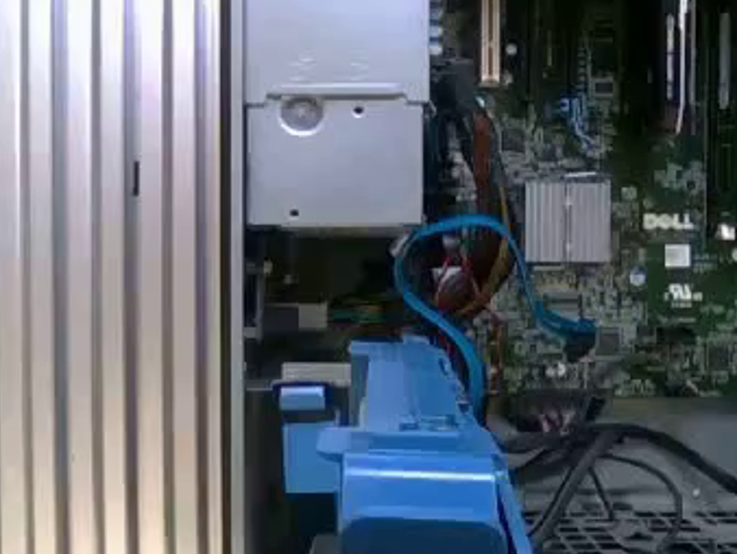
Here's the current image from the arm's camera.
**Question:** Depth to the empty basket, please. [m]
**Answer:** I can't find the empty basket in this picture.

**Question:** Say how far the green motherboard near (727, 162) is from point (487, 70). [m]
**Answer:** ~0.130 m

